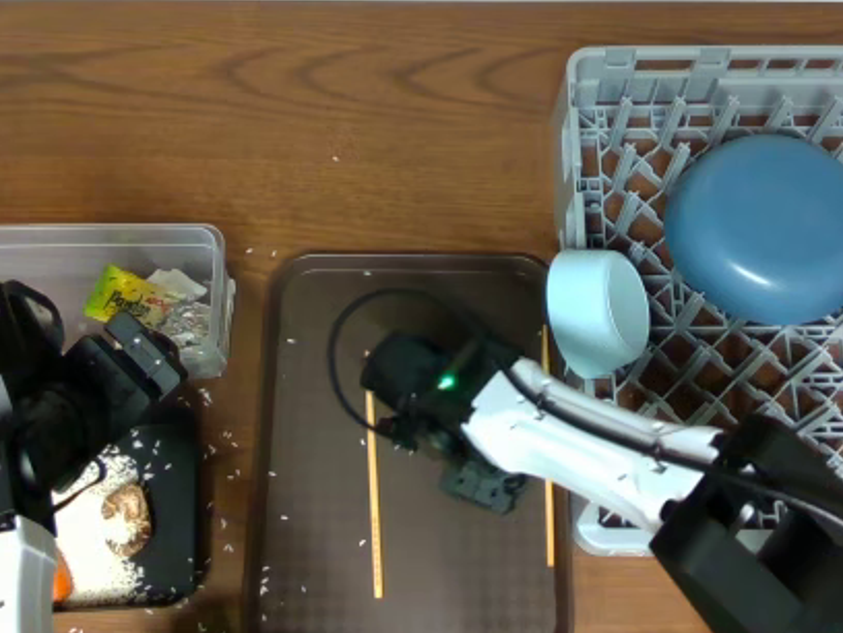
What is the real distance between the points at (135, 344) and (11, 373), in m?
0.115
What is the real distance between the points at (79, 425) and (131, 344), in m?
0.075
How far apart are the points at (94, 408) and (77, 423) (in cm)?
2.5
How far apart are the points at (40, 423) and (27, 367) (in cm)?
5.9
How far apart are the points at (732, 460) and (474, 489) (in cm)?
33.9
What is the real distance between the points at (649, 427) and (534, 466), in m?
0.094
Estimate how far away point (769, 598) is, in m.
0.461
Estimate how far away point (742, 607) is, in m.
0.456
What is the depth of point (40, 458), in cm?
50.7
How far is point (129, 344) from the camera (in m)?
0.661
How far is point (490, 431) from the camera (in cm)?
59.6
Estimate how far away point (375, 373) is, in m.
0.737
